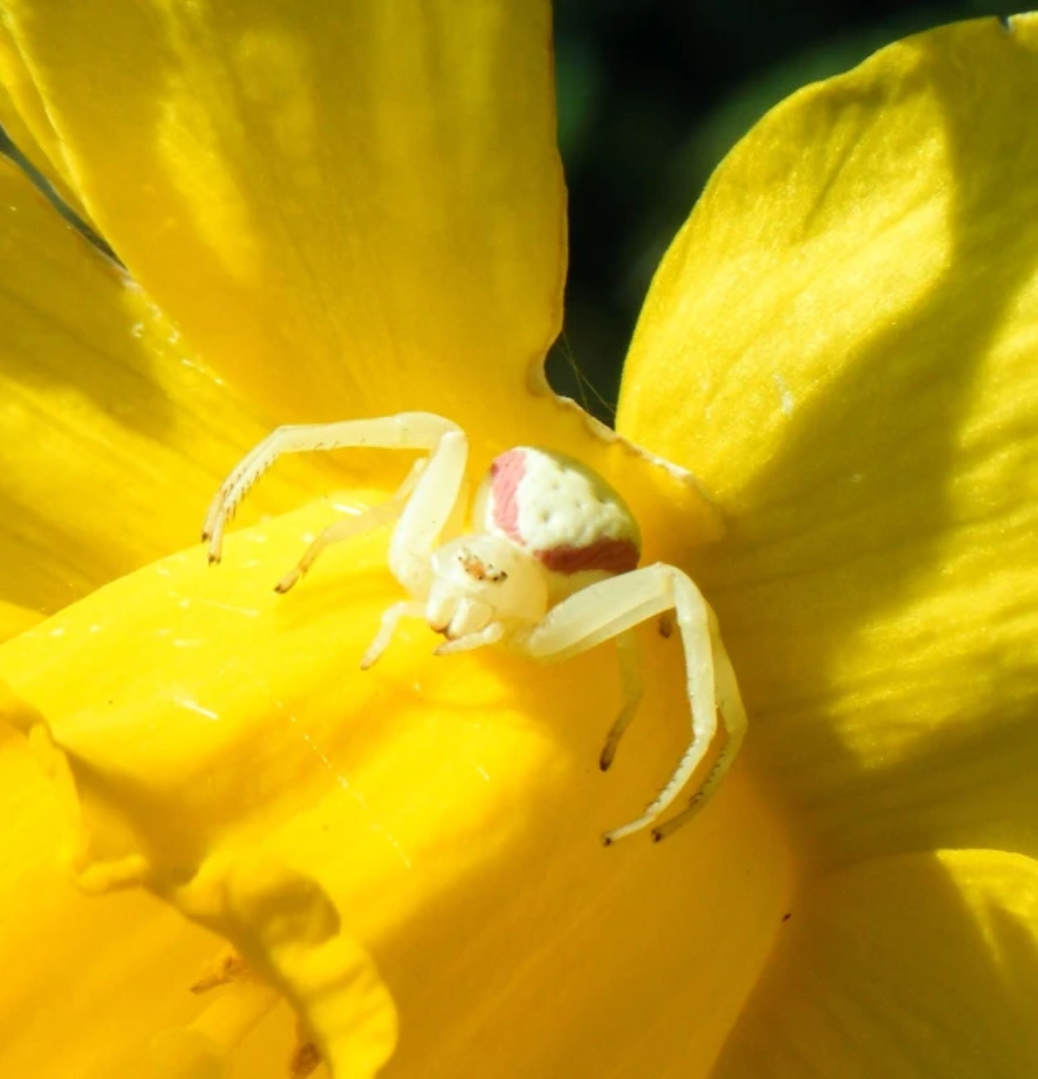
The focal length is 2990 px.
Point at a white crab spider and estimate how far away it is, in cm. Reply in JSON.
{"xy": [520, 571], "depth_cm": 10.1}
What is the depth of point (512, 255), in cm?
9.0
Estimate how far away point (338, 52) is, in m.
0.088
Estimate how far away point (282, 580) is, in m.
0.090
